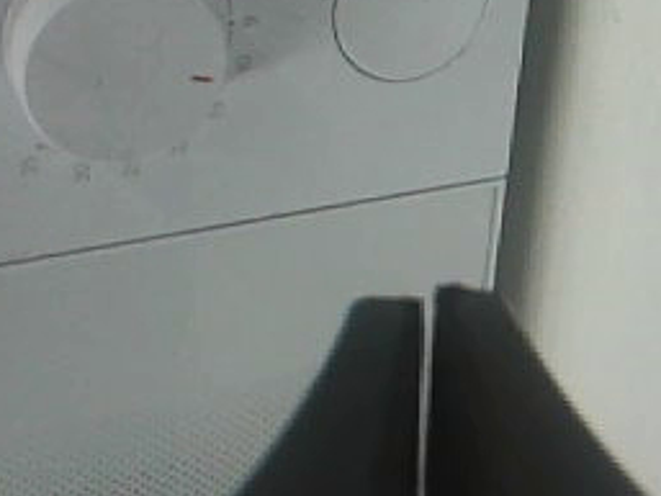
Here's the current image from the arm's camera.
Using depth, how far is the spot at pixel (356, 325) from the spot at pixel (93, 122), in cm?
12.8 cm.
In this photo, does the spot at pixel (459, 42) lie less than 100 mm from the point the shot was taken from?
No.
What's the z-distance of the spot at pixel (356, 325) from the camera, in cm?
11.2 cm.
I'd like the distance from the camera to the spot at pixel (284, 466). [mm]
89 mm.
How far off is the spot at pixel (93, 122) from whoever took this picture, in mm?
228 mm.
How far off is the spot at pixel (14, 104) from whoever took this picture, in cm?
24.0 cm.
